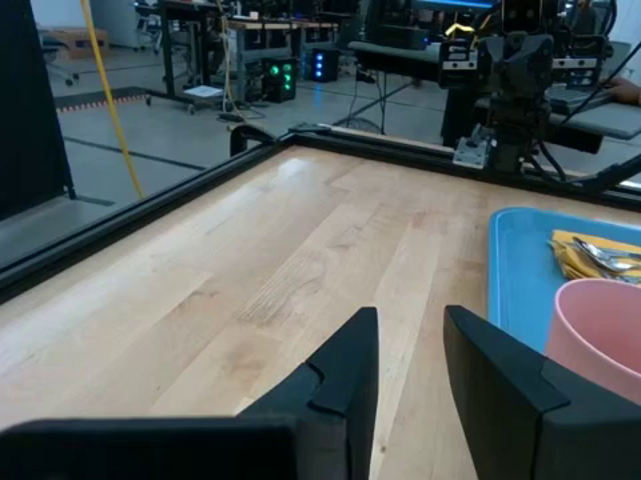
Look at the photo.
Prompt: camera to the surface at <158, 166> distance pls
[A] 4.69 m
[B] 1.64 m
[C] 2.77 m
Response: [C]

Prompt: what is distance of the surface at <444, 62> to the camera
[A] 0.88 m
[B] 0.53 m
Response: [B]

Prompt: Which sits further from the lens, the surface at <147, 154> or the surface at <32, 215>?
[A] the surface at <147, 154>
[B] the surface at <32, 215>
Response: [A]

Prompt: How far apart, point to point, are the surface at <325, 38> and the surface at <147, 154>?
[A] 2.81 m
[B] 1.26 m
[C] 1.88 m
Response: [A]

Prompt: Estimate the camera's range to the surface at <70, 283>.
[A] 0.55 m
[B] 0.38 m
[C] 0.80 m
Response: [B]

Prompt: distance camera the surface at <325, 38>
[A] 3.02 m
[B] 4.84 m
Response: [B]

